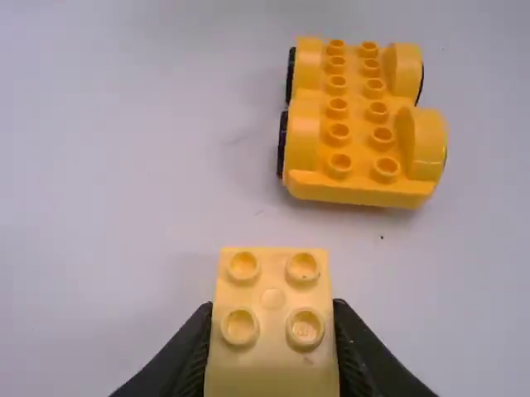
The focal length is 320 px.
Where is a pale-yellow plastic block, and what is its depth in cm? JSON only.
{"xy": [273, 332], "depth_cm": 8.2}
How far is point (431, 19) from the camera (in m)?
0.23
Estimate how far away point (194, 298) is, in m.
0.11
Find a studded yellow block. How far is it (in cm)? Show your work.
Position in the image: (361, 145)
Opposite edges: (288, 116), (445, 129)
Apparent size = √((445 - 288)² + (129 - 116)²) = 158 px
Real size ≈ 5.5 cm
Distance = focal length × real size / apparent size = 320 × 5.5 / 158 = 11.1 cm
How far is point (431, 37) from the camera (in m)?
0.21
